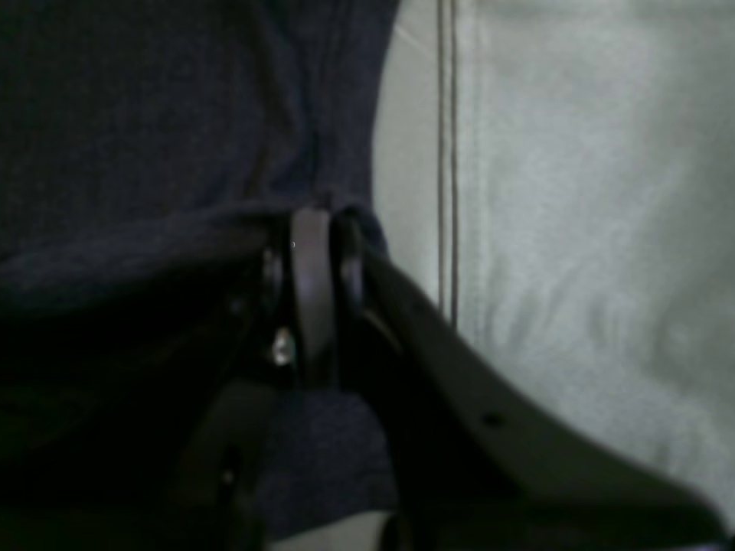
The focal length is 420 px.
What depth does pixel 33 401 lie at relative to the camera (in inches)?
5.41

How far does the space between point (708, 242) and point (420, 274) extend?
0.130 metres

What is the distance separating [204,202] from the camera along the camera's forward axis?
0.150 m

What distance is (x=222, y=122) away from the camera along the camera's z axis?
15.4 cm

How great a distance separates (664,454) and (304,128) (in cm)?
20.5

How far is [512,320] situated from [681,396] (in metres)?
0.082

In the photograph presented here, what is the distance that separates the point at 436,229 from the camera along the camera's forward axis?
0.604 feet

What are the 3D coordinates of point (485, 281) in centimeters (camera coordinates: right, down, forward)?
(5.0, 0.2, 18.5)

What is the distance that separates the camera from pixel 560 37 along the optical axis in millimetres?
195

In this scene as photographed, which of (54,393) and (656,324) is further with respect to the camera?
(656,324)

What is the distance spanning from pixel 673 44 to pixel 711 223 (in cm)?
8.3

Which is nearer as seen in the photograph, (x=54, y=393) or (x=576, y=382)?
(x=54, y=393)

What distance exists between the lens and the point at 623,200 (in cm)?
19.5

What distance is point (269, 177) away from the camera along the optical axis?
15.3 cm

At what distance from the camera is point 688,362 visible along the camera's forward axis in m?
0.196

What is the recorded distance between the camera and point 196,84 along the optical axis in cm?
15.5

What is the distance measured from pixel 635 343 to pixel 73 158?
0.791ft

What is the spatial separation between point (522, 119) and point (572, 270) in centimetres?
7.0

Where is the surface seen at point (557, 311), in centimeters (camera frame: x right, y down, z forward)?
(8.1, 1.6, 19.0)

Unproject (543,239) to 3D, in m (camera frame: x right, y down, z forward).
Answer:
(0.075, -0.015, 0.190)
